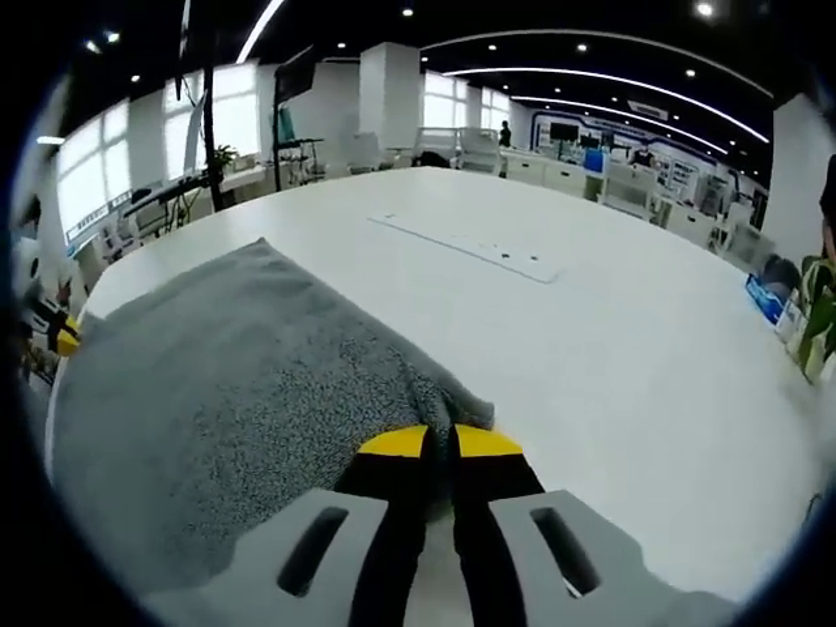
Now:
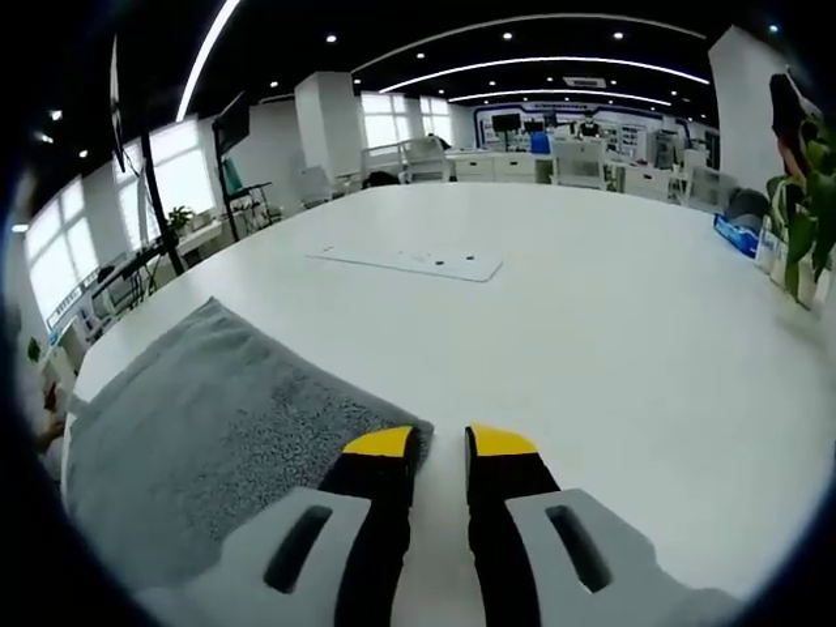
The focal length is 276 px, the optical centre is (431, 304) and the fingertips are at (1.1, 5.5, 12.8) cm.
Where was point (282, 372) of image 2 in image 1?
[350, 329]
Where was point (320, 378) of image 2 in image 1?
[394, 342]
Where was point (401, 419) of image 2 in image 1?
[466, 398]
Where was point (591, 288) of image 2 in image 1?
[637, 312]
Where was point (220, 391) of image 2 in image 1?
[270, 335]
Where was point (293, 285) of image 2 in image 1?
[355, 243]
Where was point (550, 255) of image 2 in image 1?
[604, 273]
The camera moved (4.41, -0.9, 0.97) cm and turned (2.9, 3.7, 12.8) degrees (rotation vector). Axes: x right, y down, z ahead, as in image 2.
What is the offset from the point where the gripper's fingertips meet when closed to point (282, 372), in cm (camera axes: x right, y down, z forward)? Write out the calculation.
In image 1: (350, 329)
Lens distortion: too large to triangulate
Estimated depth: about 17.4 cm
Right of the camera: about -10.8 cm
Down from the camera: about 4.9 cm
Offset = (right, down, depth) - fingertips = (-10.8, 4.9, 17.4) - (1.1, 5.5, 12.8) = (-11.9, -0.6, 4.6) cm
Between the fingers? no
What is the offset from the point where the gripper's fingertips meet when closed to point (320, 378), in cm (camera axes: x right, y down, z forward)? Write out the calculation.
In image 1: (394, 342)
Lens distortion: too large to triangulate
Estimated depth: about 16.7 cm
Right of the camera: about -7.3 cm
Down from the camera: about 4.9 cm
Offset = (right, down, depth) - fingertips = (-7.3, 4.9, 16.7) - (1.1, 5.5, 12.8) = (-8.4, -0.6, 3.9) cm
Between the fingers? no
